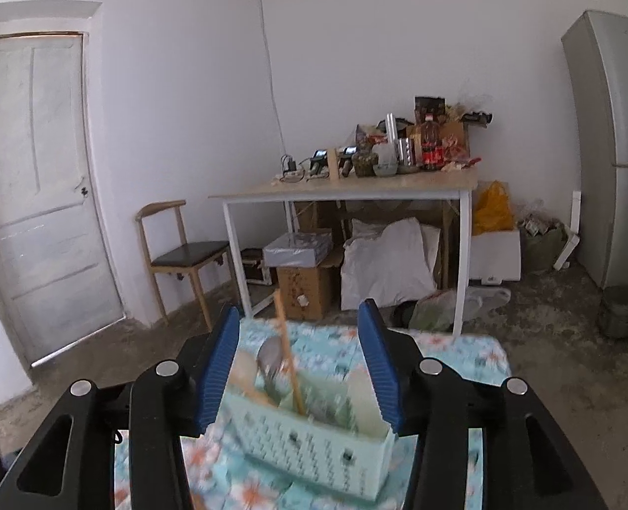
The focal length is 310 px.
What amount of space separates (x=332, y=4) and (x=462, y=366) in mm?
2750

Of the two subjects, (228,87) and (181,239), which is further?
(228,87)

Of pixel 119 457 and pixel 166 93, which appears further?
pixel 166 93

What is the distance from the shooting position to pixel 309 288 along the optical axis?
5.164 ft

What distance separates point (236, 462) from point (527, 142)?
7.576 ft

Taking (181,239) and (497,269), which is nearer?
(497,269)

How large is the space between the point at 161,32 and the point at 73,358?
2185 mm

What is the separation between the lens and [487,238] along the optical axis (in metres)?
1.612

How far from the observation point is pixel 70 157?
1.316 meters

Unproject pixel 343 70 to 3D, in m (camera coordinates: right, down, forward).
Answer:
(0.259, -1.479, 2.136)

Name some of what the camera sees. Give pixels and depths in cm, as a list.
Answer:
- mint-green utensil caddy (315, 433): 24.7 cm
- metal spoon (271, 354): 36.5 cm

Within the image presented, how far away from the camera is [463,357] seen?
45.5 cm

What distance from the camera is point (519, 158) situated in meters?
1.704

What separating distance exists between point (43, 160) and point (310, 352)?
1.797 meters

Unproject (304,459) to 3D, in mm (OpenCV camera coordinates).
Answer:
(-6, 220, 275)

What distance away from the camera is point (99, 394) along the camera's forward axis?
0.206 ft

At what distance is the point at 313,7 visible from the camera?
6.668ft

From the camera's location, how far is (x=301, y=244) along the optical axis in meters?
1.602
